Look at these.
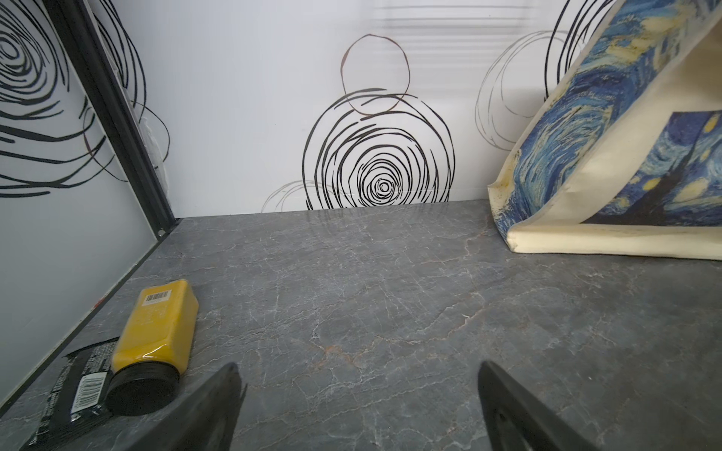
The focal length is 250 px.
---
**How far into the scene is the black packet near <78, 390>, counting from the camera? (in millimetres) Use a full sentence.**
Measured from the camera, the black packet near <78, 390> is 196 mm away.

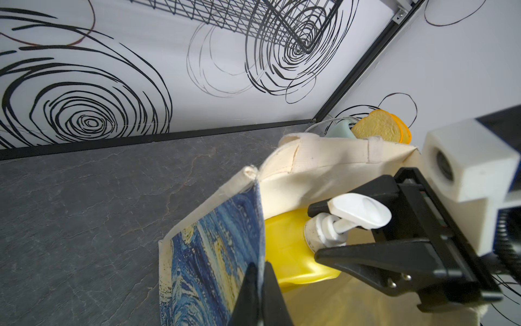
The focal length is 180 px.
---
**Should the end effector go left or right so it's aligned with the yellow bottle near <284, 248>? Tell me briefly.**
The yellow bottle near <284, 248> lies to the gripper's right.

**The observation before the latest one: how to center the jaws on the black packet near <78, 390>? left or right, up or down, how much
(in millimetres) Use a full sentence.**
To face the black packet near <78, 390> head-on, the hand should translate 219 mm to the left and 106 mm down.

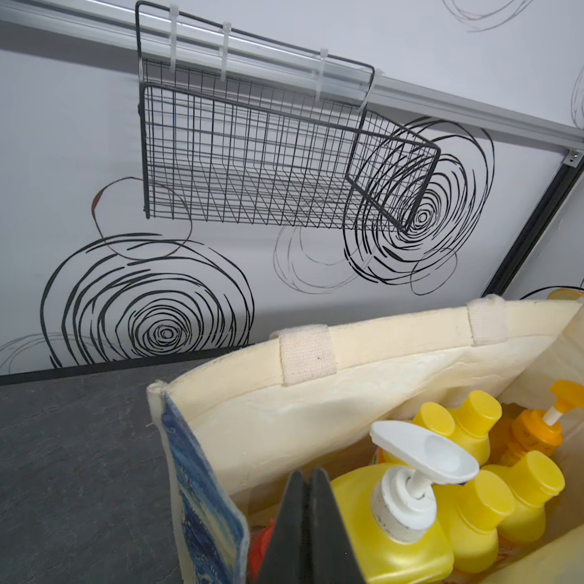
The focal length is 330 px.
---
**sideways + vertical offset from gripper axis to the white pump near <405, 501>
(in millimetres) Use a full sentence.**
Aiming the tool tip at the white pump near <405, 501> without moving forward requires 57 mm to the right and 94 mm down.

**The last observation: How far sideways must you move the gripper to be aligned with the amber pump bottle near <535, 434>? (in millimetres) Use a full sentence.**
Centering the tool tip on the amber pump bottle near <535, 434> calls for a sideways translation of 201 mm to the right.

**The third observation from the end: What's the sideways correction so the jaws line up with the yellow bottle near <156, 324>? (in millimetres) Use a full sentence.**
Compared with the fingertips, the yellow bottle near <156, 324> sits off to the side by 177 mm to the left.

